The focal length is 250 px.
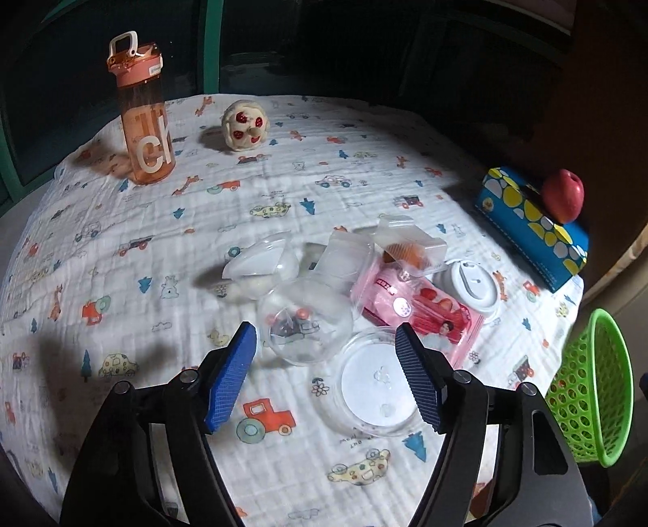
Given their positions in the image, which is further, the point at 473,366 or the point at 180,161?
the point at 180,161

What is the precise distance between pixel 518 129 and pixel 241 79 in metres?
0.703

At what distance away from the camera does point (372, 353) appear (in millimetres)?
203

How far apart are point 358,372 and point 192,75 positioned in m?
0.616

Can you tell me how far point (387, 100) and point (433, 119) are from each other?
0.162 meters

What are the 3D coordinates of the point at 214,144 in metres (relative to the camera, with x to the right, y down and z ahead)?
(-0.201, -0.211, 0.381)

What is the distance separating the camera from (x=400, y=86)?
0.637 meters

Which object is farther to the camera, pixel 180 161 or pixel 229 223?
pixel 180 161

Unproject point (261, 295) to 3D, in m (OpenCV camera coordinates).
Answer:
(-0.059, 0.030, 0.221)

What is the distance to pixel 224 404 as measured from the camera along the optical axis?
2.87 inches

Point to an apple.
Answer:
(562, 196)

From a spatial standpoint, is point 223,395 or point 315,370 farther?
point 315,370

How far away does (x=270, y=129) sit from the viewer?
44.2 centimetres

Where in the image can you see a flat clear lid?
(371, 382)

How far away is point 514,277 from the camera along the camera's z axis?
28.8 centimetres

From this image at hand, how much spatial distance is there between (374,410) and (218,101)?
1.956ft

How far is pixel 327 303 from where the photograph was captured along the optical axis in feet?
0.747

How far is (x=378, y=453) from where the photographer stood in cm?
14.7

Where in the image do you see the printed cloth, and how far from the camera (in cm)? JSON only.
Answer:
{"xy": [282, 182], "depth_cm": 33.1}

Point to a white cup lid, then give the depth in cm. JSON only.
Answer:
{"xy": [471, 284], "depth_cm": 24.6}

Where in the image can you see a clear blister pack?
(399, 247)

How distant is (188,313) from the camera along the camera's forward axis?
197mm

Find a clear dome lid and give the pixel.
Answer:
(306,319)
